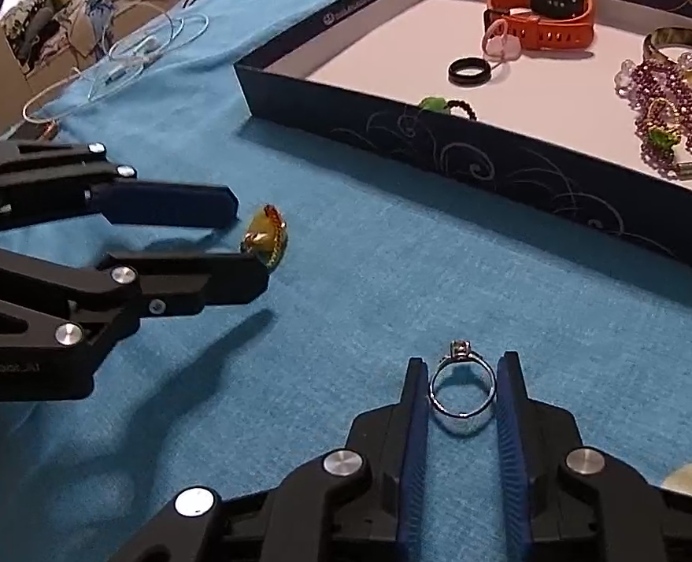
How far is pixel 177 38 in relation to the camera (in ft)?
1.263

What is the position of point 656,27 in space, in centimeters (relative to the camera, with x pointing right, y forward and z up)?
(17.8, 21.5, 15.4)

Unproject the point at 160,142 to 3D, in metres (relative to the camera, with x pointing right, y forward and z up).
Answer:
(-0.113, 0.263, 0.078)

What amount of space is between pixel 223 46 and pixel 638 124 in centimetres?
29.6

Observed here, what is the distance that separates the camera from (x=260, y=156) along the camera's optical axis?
226 mm

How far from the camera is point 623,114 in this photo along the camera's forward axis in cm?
18.1

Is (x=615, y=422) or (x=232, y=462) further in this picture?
(x=232, y=462)

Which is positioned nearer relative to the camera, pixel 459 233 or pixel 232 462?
pixel 232 462

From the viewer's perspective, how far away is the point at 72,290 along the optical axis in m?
0.114

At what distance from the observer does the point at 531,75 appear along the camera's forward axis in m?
0.215

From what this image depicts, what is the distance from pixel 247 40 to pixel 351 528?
32.6 centimetres

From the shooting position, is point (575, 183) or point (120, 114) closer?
point (575, 183)

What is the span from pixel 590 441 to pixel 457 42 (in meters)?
0.232

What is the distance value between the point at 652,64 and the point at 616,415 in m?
0.169

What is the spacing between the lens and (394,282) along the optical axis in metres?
0.159

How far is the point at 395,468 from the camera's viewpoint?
0.272 feet

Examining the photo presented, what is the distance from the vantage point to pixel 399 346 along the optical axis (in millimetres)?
145
